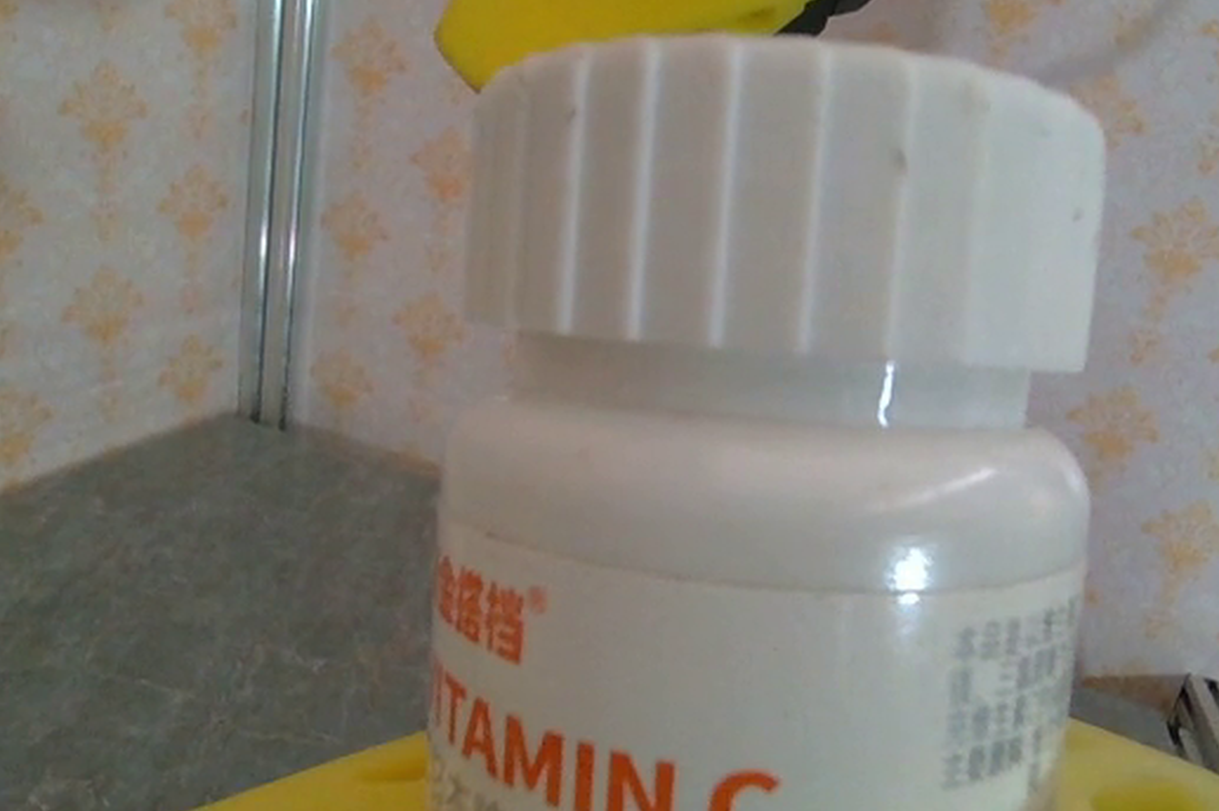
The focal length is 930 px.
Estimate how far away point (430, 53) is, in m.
0.654
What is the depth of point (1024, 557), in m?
0.057
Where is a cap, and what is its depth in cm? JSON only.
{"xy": [781, 194], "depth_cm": 5.1}
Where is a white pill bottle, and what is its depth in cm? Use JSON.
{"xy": [760, 592], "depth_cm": 5.1}
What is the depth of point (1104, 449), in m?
0.619
